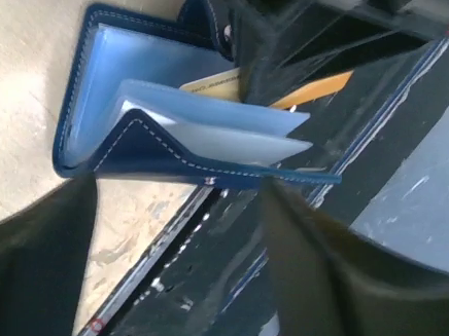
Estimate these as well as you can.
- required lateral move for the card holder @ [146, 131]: Left
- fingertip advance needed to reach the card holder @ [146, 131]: 2 cm
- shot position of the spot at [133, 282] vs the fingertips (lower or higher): Lower
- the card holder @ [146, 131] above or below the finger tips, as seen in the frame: Above
